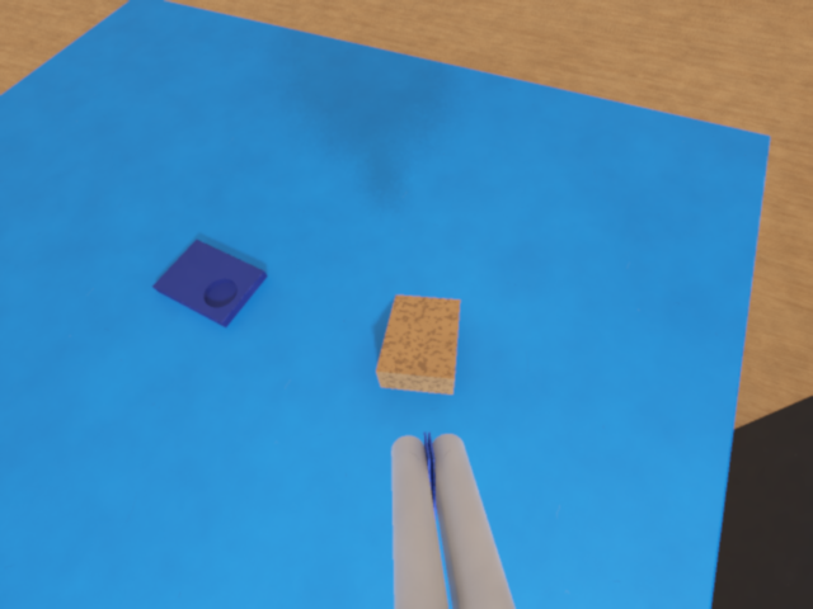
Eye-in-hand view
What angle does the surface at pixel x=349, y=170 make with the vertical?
around 90 degrees
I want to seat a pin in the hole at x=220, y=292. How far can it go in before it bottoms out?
around 6 millimetres
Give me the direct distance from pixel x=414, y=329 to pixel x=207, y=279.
around 176 millimetres
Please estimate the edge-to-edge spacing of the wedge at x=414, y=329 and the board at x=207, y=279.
around 108 millimetres
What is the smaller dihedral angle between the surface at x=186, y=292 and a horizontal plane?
around 0 degrees
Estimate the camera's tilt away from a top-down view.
around 30 degrees
